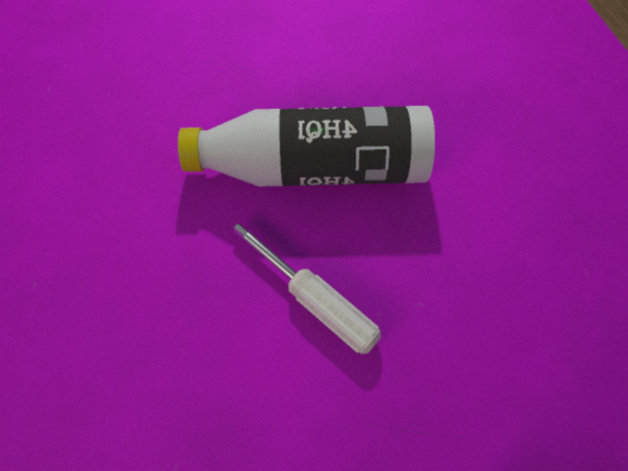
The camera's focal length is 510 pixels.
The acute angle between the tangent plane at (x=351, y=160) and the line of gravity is 40 degrees.
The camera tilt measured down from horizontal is 71 degrees.
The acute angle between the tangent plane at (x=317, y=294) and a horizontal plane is 7 degrees.
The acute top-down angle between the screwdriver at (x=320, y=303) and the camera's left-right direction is 41 degrees.
